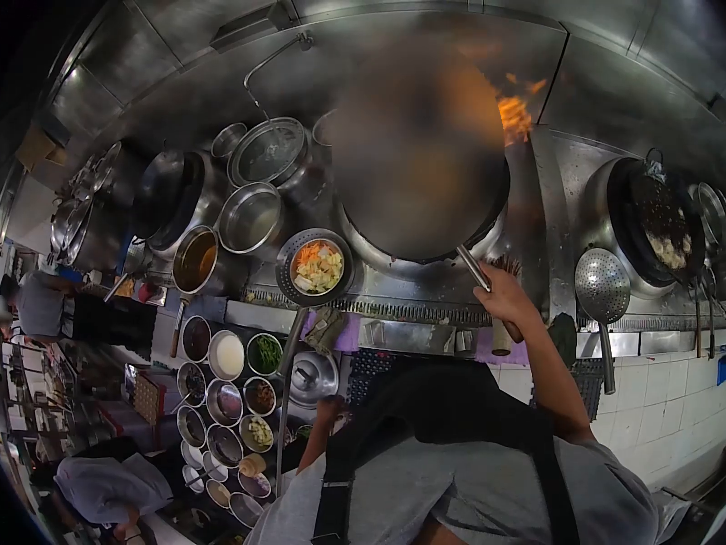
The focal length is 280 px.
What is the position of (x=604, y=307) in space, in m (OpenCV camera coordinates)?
(0.747, 0.106, 0.616)

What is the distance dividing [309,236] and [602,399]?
1723 mm

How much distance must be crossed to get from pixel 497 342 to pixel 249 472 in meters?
0.752

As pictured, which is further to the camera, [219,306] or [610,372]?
[219,306]

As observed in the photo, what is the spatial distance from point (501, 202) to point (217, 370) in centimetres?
94.7

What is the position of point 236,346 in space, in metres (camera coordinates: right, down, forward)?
(-0.374, 0.211, 0.732)

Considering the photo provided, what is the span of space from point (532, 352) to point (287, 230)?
0.719m

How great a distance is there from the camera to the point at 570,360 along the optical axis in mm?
578

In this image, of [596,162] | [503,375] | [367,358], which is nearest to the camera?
[596,162]

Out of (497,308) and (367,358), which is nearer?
(497,308)

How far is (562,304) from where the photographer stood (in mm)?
630

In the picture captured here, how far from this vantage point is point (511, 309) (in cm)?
41.3

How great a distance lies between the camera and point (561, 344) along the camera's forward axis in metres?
0.596

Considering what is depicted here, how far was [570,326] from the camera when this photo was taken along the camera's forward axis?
1.974ft

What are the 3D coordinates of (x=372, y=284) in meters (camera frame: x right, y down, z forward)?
(0.028, 0.037, 0.844)

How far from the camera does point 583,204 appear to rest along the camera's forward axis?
71.9 cm

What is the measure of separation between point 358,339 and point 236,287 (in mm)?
491

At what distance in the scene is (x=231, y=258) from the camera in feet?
2.920

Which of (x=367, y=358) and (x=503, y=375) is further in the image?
(x=367, y=358)

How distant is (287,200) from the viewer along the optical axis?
3.059 feet

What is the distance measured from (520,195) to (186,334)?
4.087ft

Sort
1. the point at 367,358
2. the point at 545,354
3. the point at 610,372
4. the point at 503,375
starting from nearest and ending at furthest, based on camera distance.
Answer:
the point at 545,354 → the point at 610,372 → the point at 503,375 → the point at 367,358

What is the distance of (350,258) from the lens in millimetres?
805
